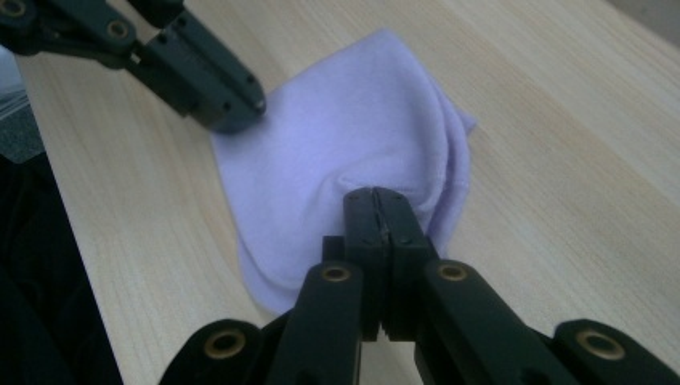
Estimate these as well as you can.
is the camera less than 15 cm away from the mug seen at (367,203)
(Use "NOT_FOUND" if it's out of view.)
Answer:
NOT_FOUND
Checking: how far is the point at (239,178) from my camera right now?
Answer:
12.5 cm
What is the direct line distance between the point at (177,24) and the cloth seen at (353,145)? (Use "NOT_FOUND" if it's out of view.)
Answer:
6.9 cm
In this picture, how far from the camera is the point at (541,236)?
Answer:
12.1 cm
